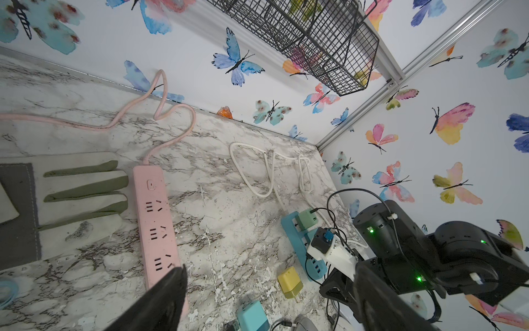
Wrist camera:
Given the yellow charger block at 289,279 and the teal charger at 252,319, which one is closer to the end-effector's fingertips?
The teal charger.

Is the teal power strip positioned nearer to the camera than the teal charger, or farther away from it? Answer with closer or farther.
Farther.

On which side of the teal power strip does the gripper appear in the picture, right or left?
Left.

